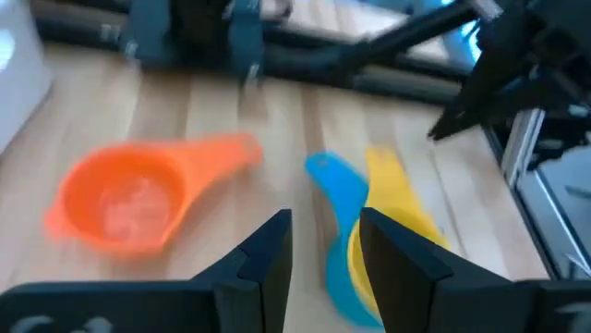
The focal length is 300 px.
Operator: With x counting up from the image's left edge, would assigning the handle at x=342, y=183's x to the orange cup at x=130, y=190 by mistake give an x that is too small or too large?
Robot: too large
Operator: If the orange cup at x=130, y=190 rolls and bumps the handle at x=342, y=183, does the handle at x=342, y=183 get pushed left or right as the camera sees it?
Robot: right
